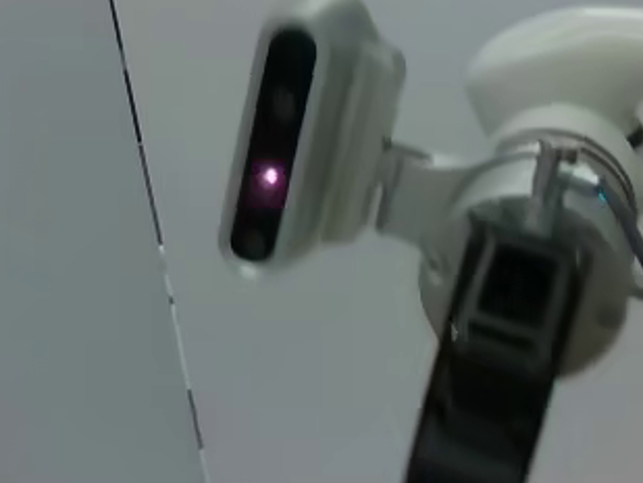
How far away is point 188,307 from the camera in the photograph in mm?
934

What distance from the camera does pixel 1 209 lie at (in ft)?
2.41

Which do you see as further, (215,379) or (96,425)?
(215,379)

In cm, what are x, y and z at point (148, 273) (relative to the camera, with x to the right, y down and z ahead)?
(-12.4, 2.4, 91.2)

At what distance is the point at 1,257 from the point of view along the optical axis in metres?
0.73

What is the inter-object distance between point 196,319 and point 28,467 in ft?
0.80

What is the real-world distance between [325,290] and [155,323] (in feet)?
0.41

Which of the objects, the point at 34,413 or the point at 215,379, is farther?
the point at 215,379

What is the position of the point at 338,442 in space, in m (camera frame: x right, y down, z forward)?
(0.011, 0.142, 0.913)

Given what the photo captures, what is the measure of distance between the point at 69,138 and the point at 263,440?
263 mm

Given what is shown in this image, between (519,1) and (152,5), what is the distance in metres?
0.26

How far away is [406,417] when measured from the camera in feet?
2.95

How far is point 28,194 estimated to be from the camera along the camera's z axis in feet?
2.53

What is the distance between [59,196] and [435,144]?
0.852ft

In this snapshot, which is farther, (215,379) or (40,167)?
(215,379)

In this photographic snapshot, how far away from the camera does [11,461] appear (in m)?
0.70

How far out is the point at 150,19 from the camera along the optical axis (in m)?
0.93

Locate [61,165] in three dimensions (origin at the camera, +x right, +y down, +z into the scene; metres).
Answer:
(-0.170, -0.050, 0.819)

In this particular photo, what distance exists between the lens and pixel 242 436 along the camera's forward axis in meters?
0.93

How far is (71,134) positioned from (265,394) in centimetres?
23.8

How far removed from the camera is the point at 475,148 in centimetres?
87.1
